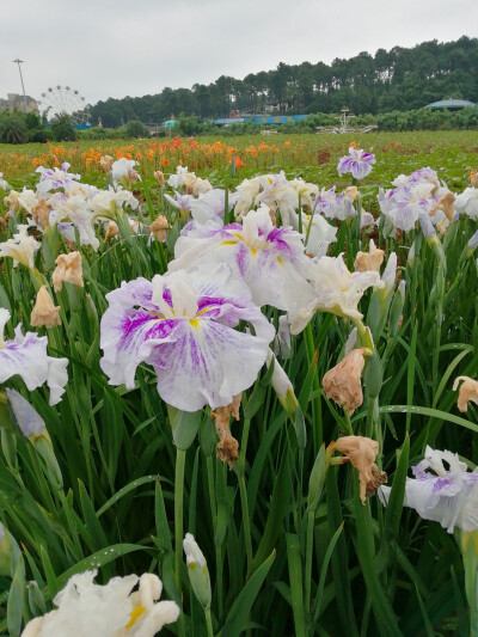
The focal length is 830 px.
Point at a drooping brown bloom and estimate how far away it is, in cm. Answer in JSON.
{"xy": [225, 432], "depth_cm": 80.2}
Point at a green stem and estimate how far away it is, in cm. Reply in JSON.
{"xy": [214, 526], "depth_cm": 89.4}
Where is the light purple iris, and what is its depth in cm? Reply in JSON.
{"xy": [185, 337], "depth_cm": 72.1}
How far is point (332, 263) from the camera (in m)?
0.822
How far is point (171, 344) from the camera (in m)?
0.720
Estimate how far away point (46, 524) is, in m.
0.906
